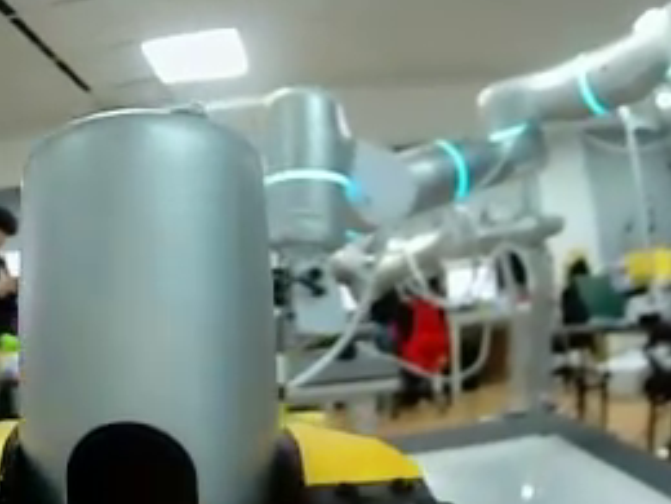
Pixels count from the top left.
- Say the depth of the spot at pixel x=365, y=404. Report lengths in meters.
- 1.71 m
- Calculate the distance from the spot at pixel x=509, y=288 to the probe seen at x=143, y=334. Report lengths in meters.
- 2.53 m
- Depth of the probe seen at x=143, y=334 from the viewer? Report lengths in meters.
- 0.08 m
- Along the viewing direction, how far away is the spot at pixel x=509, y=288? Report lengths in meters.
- 2.46 m
